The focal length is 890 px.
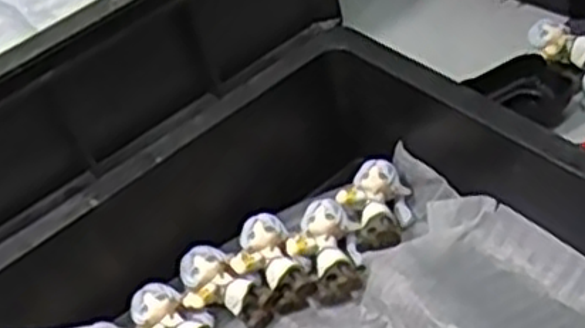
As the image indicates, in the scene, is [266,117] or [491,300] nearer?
[491,300]

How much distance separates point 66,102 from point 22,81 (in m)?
0.032

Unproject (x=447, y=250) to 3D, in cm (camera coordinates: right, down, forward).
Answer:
(8.7, 4.9, 49.2)

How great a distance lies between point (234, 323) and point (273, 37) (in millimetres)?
241

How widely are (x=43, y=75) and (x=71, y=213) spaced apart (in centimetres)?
11.0

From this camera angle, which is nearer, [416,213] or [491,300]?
[491,300]

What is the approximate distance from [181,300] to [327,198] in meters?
0.106

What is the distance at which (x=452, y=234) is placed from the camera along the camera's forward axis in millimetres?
500

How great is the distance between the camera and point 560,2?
2.083ft

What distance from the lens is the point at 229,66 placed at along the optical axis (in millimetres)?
638

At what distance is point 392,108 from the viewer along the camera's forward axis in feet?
1.738

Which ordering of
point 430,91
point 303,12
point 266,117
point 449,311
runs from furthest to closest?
point 303,12 > point 266,117 > point 430,91 > point 449,311

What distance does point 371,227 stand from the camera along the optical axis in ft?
1.709

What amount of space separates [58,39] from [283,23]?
17.6 centimetres

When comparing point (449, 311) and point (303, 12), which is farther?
point (303, 12)

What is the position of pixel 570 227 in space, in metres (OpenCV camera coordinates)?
(0.146, 0.033, 0.455)

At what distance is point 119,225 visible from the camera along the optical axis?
0.520m

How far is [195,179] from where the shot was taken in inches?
21.32

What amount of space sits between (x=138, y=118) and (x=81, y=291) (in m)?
0.149

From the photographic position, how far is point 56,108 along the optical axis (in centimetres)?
55.8

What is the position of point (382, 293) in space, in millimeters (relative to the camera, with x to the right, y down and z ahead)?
(49, 70, 478)

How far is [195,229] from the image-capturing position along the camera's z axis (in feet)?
1.802

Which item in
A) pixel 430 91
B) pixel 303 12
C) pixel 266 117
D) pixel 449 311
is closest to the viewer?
pixel 449 311
